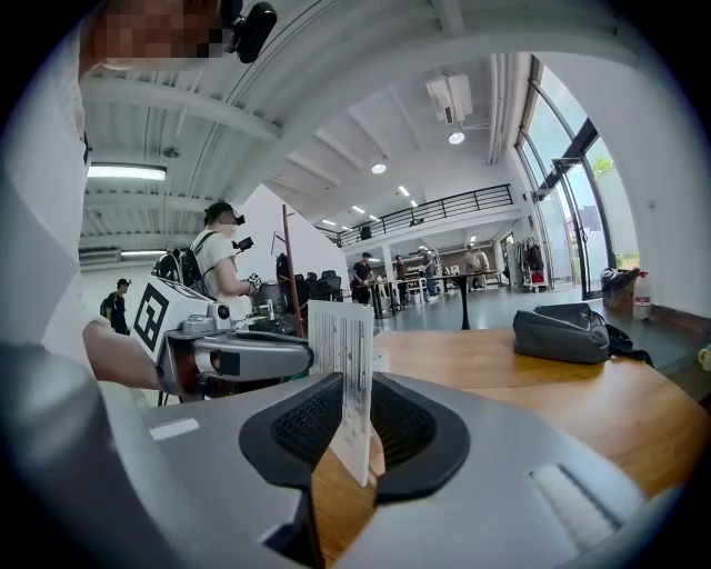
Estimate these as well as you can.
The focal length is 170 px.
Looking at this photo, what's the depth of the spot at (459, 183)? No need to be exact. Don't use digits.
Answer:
four hundred seventy-four centimetres
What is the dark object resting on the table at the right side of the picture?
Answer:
a dark grey bag
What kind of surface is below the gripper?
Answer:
a wooden tabletop
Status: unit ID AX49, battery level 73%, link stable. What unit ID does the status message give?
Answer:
AX49
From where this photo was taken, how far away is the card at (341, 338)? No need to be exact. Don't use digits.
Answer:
twelve centimetres
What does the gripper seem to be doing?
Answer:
holding a thin, pale card-like item
